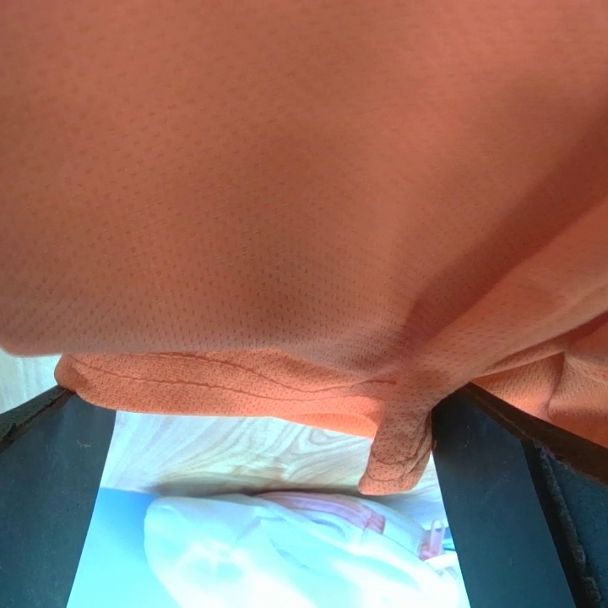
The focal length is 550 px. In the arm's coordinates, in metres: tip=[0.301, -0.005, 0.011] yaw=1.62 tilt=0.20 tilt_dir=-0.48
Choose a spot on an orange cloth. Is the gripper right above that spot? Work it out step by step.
Orange cloth: pixel (583, 146)
Spot straight below the gripper: (272, 364)
Gap right in the image ≈ 0.052 m
Gap up in the image ≈ 0.074 m
Image right, in the arm's axes = (cos(yaw), sin(yaw)) = (cos(1.62), sin(1.62)) = (-0.049, 0.999)
Image up, in the arm's axes = (-sin(yaw), cos(yaw)) = (-0.999, -0.049)
Move = gap right * image right + gap up * image up = 0.052 * (-0.049, 0.999) + 0.074 * (-0.999, -0.049) = (-0.076, 0.048) m
Target = tip + move = (0.301, -0.005) + (-0.076, 0.048) = (0.225, 0.043) m
Distance to move = sqrt((-0.076)^2 + 0.048^2) = 0.090 m
Lined up (within 0.02 m)? 0.090 >= 0.02, so no
